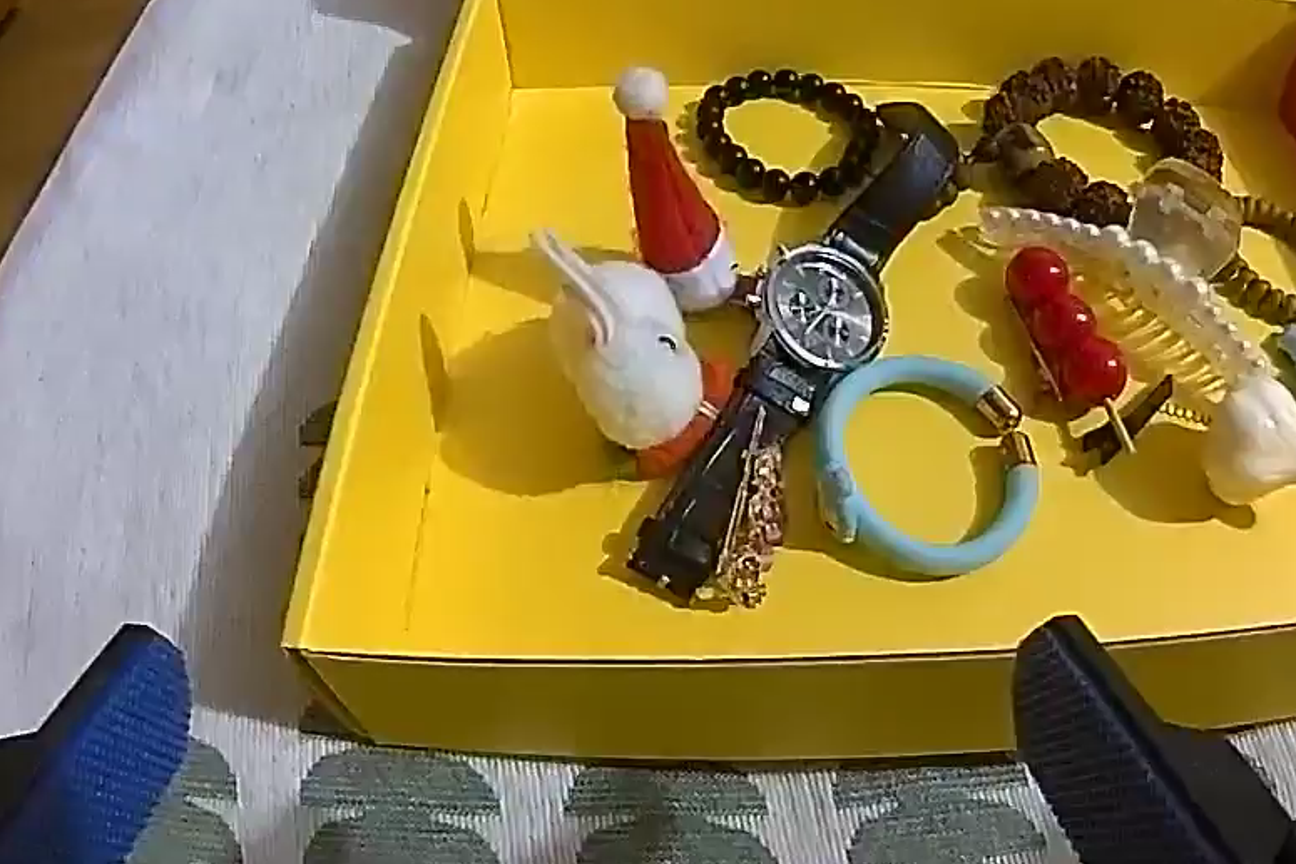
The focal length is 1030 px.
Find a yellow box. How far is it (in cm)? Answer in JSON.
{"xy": [469, 605], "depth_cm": 24.9}
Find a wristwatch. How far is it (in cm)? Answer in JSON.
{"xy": [821, 311], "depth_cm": 27.9}
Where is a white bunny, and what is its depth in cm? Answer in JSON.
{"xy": [617, 326], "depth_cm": 24.2}
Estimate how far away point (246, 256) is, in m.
0.327
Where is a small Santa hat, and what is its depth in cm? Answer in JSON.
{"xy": [681, 236], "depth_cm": 28.3}
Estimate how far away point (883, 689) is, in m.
0.186
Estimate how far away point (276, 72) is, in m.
0.393
